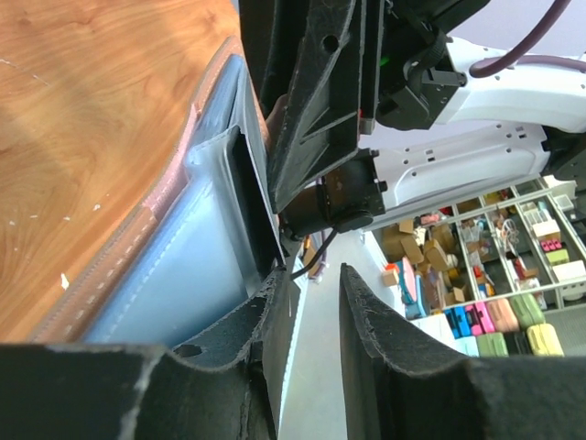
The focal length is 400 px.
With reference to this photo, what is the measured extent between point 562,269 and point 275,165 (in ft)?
15.57

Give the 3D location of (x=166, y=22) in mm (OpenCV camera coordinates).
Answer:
(-143, -224, 458)

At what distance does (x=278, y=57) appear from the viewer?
19.4cm

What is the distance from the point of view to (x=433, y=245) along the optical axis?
4098 mm

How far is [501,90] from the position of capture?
1.093 feet

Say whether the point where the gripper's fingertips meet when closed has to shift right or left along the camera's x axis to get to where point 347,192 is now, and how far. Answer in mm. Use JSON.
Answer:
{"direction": "right", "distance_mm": 59}

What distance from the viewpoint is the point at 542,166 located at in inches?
17.14

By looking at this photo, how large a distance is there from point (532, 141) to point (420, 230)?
3960 millimetres

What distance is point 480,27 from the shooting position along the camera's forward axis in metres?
0.63

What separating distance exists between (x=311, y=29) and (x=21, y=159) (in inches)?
8.03

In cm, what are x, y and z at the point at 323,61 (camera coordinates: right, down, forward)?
(1.4, -7.3, 18.2)

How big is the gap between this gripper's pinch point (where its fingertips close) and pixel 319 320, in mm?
431

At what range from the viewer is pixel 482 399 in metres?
0.03

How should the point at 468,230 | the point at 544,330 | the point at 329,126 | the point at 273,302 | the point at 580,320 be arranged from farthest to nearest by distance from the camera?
1. the point at 468,230
2. the point at 580,320
3. the point at 544,330
4. the point at 329,126
5. the point at 273,302

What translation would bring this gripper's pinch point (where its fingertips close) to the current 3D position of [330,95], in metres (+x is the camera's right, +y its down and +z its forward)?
(0.011, -0.085, 0.061)

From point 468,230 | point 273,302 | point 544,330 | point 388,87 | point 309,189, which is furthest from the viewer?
point 468,230

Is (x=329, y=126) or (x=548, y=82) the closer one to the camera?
(x=329, y=126)

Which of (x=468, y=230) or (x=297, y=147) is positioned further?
(x=468, y=230)

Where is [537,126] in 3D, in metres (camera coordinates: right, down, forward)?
(0.276, -0.106, 0.429)

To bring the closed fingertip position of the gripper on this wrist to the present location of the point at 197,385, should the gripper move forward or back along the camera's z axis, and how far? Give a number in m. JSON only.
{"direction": "back", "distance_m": 0.114}

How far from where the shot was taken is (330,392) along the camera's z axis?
1.719 ft

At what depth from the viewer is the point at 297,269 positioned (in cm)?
55.1

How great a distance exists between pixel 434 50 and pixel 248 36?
0.533 feet

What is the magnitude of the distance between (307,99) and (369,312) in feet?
0.38

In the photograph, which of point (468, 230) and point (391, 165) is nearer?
point (391, 165)

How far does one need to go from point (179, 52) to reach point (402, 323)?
0.46 metres

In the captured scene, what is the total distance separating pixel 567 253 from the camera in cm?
401.5
